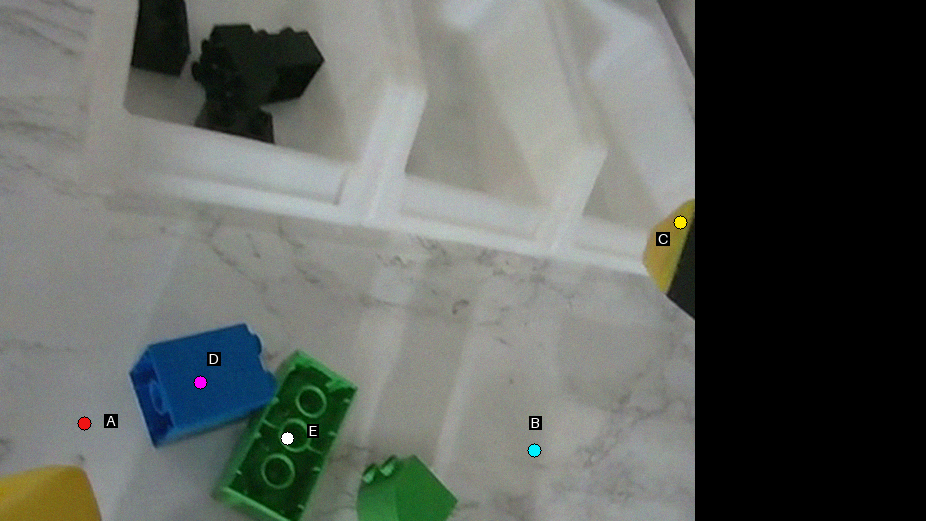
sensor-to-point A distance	24.3 cm
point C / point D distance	17.8 cm
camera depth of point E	26.2 cm
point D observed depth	23.6 cm
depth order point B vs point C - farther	point B
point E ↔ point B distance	14.7 cm
